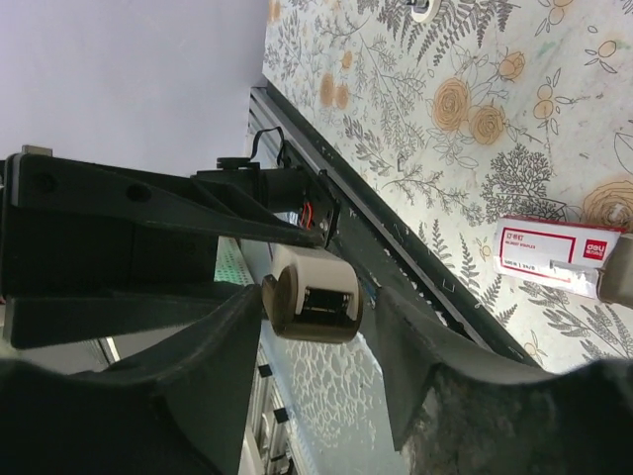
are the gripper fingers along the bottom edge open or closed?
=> open, with a gap between them
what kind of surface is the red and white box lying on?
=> it's on a pale surface printed with flowers and leaves.
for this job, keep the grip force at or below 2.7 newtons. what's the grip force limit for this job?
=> 2.7 newtons
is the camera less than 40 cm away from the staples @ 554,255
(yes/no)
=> yes
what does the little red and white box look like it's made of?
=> probably cardboard
